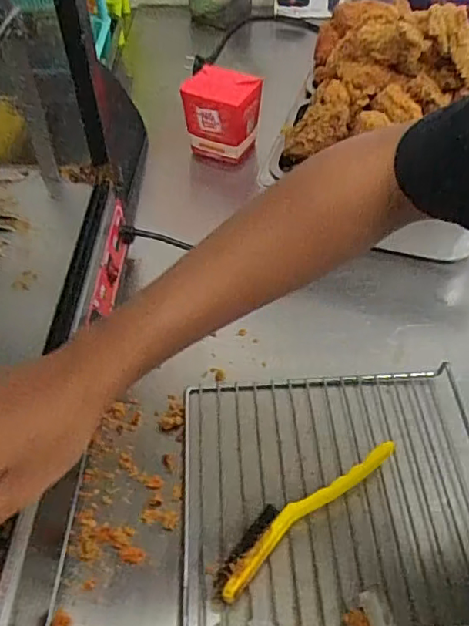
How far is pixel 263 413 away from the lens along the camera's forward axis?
0.61 meters

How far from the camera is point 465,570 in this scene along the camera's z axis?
0.49 m

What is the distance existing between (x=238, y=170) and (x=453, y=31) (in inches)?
14.01

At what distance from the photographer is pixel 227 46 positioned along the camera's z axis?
50.89 inches

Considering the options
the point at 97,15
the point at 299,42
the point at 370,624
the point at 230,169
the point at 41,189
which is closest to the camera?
the point at 370,624

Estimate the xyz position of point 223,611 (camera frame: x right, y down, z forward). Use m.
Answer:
(-0.010, 0.265, 0.475)

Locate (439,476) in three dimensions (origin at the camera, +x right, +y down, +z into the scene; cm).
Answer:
(21.2, 16.9, 55.7)

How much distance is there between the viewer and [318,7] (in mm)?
1243

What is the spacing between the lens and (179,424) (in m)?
0.59

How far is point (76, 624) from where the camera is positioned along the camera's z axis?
469mm

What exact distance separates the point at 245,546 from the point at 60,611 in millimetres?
172

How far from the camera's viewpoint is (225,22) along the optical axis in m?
1.25

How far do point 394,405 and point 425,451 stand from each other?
62 mm

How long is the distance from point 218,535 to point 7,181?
1.542 feet

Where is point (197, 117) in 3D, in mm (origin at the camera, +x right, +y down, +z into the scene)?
(-56, -300, 874)

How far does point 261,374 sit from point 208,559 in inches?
8.48

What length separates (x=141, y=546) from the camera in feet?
1.68

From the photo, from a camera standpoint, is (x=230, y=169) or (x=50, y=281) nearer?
(x=50, y=281)

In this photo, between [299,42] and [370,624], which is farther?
[299,42]

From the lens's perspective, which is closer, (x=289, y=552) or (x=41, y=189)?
(x=289, y=552)

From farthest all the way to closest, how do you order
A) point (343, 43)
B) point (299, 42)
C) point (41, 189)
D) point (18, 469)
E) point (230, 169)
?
point (299, 42), point (230, 169), point (343, 43), point (41, 189), point (18, 469)

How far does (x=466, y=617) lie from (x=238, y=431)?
274 mm

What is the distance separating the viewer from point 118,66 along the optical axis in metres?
1.15
